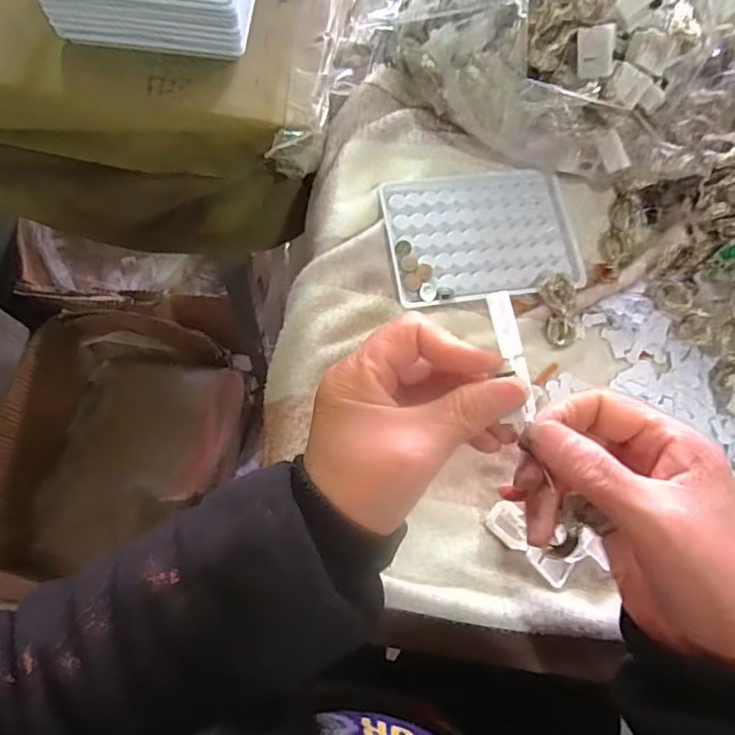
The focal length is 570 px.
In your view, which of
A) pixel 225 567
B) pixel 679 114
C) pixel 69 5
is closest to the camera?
pixel 225 567

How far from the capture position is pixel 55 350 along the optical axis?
0.813 meters

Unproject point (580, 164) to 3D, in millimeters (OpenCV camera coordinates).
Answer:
(147, -142, 411)

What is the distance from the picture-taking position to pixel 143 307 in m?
0.864

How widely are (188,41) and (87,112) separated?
0.084 meters

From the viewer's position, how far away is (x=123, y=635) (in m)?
0.222

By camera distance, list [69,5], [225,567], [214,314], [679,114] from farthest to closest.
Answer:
[214,314] → [679,114] → [69,5] → [225,567]

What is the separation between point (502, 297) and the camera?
249 mm

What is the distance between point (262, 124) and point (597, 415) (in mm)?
280

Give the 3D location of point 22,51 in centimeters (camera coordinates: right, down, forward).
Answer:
(-24.0, -21.9, 38.1)

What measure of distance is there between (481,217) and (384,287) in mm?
88

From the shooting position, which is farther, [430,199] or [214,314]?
[214,314]

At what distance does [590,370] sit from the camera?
38.0 centimetres

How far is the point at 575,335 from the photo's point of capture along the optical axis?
384 mm

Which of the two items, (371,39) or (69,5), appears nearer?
(69,5)

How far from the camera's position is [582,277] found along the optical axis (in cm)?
39.5

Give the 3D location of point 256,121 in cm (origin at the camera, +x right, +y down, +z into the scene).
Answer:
(-7.5, -16.4, 37.6)

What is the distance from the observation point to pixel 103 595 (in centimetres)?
23.7

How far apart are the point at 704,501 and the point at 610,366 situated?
172mm

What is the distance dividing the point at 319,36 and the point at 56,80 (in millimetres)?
186

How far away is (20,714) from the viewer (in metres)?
0.218

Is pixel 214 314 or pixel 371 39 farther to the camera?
pixel 214 314

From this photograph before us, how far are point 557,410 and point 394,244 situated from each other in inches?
7.02
